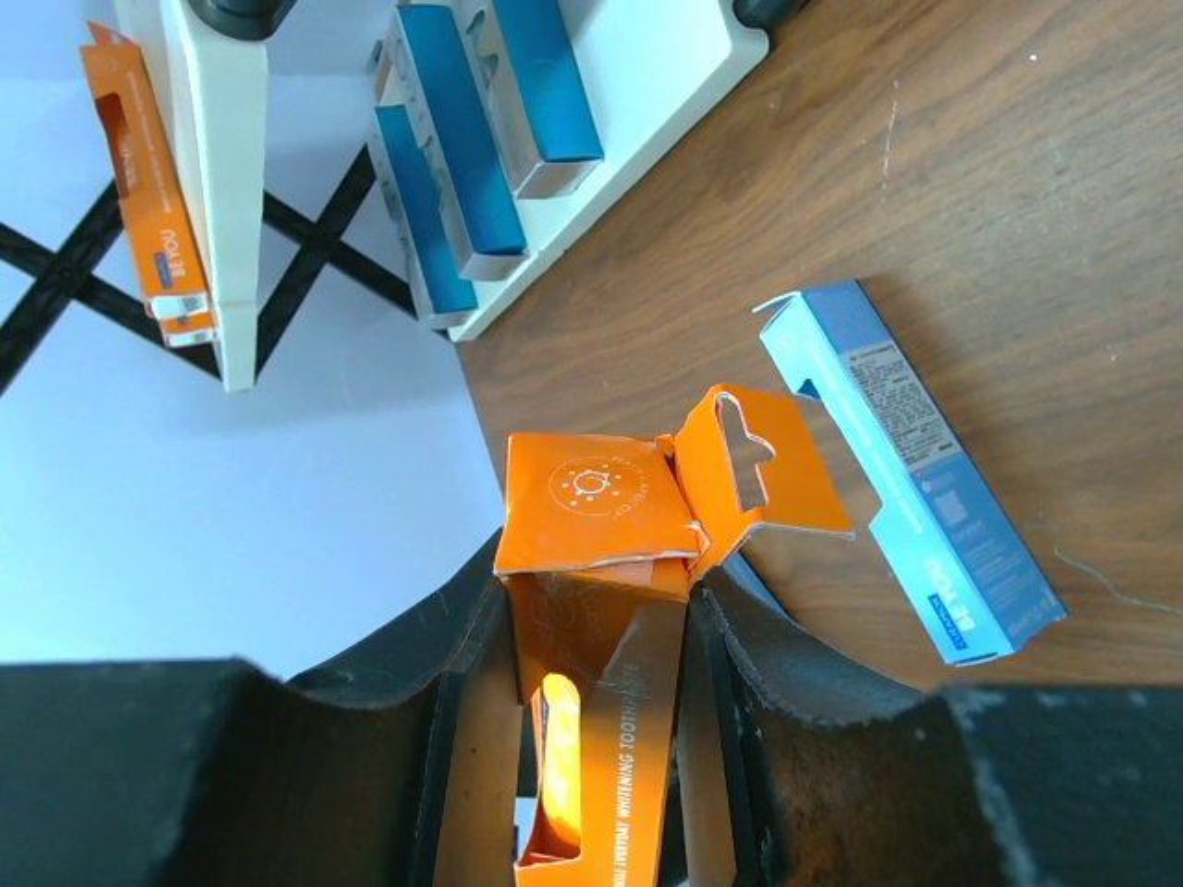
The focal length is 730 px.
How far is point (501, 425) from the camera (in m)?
0.736
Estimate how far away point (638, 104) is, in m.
0.366
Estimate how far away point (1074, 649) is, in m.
0.276
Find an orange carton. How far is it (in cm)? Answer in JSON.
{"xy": [618, 522], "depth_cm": 11.6}
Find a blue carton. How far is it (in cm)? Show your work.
Pixel: (980, 592)
Edges: (795, 295), (1014, 650)
Apparent size = sqrt((1014 - 795)^2 + (650 - 295)^2) = 417 px
Real size ≈ 15.8 cm
Depth = focal length * real size / apparent size = 730 * 15.8 / 417 = 27.7 cm
